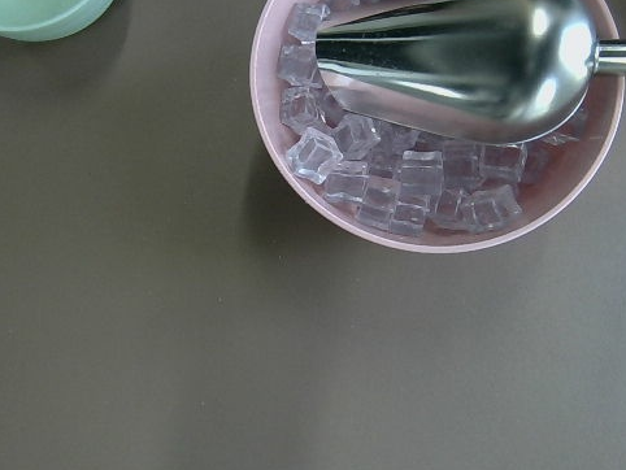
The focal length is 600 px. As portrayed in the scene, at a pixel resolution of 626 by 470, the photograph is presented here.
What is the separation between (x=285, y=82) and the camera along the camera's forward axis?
1.183ft

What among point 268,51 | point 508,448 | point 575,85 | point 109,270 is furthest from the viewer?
point 109,270

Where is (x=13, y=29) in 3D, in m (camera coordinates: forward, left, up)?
(0.383, 0.193, 0.133)

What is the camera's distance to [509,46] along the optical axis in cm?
30.8

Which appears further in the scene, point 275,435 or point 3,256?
point 3,256

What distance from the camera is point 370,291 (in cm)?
40.3

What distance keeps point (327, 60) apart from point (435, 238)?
0.119 m

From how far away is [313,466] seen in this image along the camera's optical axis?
1.278 feet

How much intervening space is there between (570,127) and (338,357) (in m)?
0.202

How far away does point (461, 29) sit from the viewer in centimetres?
31.6

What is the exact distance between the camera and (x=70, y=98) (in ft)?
1.424

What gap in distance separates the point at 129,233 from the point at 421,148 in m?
0.208

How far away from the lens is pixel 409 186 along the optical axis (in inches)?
14.19

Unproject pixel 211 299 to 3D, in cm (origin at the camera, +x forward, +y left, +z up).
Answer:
(40.8, 6.9, -4.4)

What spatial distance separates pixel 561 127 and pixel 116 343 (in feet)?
1.035

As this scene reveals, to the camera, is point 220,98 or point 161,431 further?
point 220,98

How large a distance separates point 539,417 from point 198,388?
22.2cm

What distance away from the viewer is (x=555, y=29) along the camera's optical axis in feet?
0.995

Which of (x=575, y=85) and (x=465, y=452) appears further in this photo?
(x=465, y=452)

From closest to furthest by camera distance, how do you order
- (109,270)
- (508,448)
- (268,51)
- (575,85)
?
(575,85), (268,51), (508,448), (109,270)

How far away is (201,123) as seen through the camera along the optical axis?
426 mm

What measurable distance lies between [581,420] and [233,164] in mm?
284

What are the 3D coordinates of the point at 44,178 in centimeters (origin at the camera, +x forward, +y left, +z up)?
(42.6, 19.1, 4.0)
